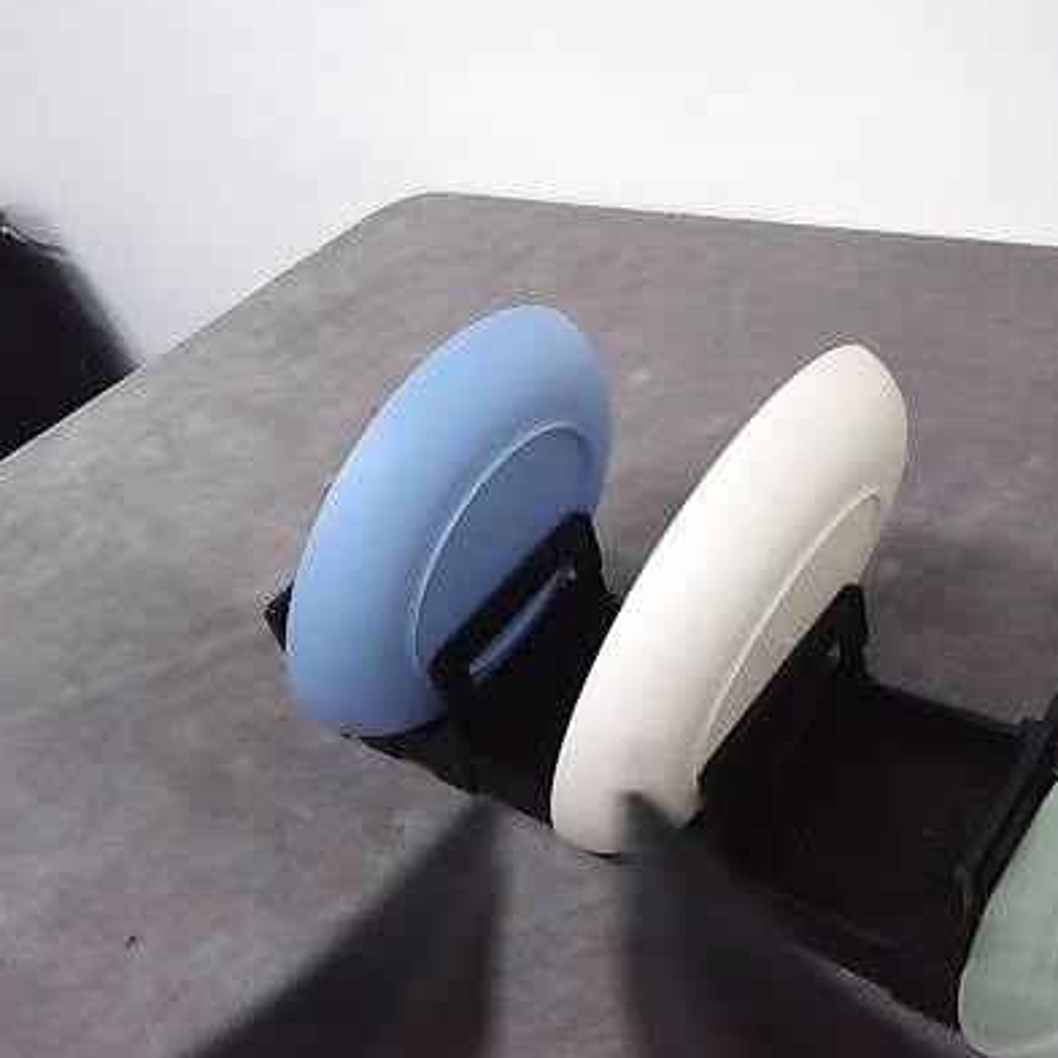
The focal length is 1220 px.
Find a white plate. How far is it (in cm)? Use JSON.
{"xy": [784, 522], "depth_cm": 36.3}
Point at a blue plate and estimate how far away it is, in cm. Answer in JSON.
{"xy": [484, 452], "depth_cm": 45.6}
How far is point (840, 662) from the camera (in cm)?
48.7
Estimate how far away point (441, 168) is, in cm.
108.8
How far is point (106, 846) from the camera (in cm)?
57.6
